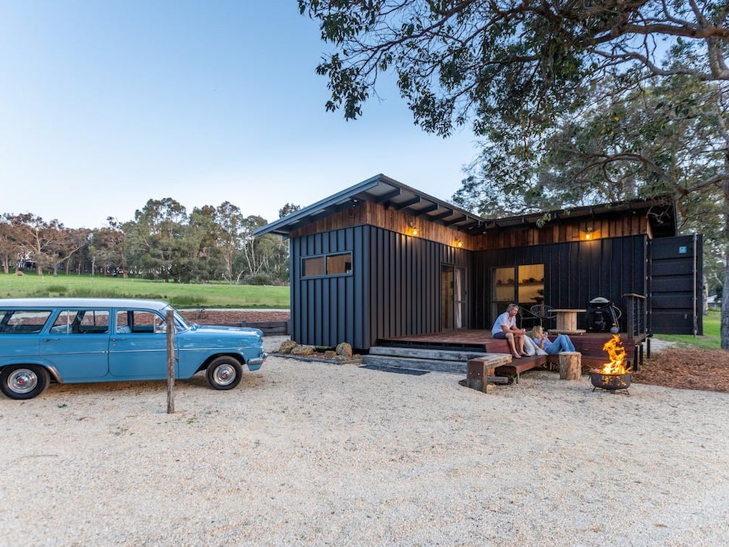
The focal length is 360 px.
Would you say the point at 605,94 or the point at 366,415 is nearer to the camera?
the point at 366,415

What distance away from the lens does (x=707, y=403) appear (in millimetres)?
5733

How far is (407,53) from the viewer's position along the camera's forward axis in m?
6.35

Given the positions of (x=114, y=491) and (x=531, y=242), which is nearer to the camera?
(x=114, y=491)

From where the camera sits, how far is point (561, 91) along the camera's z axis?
22.2 ft

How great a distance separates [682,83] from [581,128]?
2.44 metres

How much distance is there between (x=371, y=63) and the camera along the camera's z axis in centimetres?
615

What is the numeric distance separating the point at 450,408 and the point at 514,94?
560cm

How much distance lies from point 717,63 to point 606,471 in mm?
11851

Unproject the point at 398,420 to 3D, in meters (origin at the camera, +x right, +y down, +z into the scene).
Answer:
(0.42, 1.85, 4.61)

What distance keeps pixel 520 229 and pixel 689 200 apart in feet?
13.7

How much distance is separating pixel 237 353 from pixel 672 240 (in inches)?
422

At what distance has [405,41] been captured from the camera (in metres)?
6.14

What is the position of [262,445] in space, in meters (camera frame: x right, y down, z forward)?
(-1.06, 1.77, 3.69)

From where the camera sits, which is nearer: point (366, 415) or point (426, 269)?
point (366, 415)

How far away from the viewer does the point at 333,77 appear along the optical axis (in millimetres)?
5916

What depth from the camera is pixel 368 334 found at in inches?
354

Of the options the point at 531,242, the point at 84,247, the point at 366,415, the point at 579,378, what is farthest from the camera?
the point at 84,247

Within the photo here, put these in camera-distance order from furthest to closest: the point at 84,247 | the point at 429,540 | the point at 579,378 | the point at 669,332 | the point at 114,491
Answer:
the point at 84,247 > the point at 669,332 > the point at 579,378 > the point at 114,491 > the point at 429,540

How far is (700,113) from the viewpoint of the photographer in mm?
9518

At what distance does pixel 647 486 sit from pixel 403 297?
7085 mm

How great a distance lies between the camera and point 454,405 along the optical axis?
5.26 m

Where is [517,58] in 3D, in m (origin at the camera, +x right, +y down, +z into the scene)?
(2.53, -3.57, 6.20)
